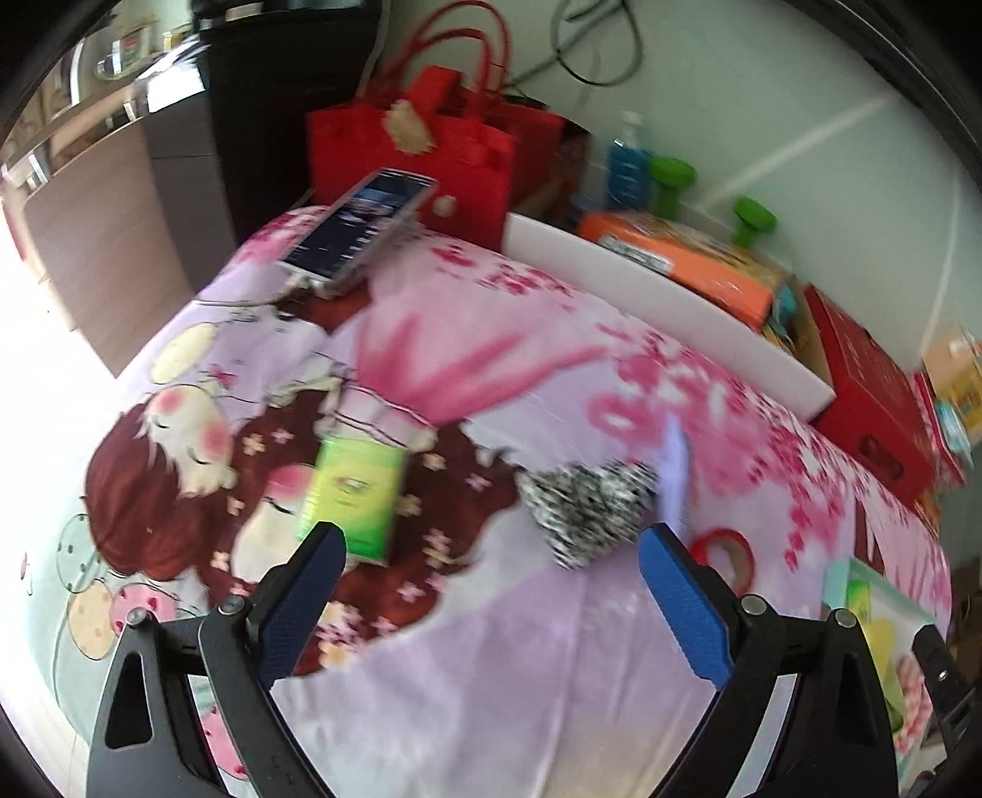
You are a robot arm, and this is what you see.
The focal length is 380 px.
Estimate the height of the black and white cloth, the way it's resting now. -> 4.9 cm
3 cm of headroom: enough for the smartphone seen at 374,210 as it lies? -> no
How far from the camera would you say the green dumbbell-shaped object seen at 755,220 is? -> 39.5 cm
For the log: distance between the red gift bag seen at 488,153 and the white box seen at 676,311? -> 24.3 cm
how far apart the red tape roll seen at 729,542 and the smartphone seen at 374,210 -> 40.6 cm
